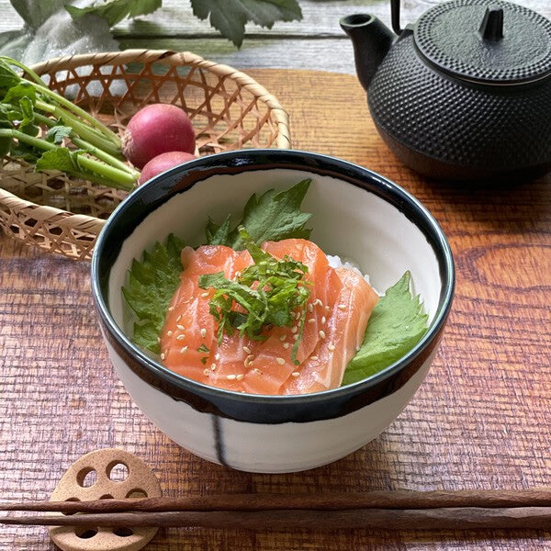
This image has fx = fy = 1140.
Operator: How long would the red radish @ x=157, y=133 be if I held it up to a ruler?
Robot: 3.9 centimeters
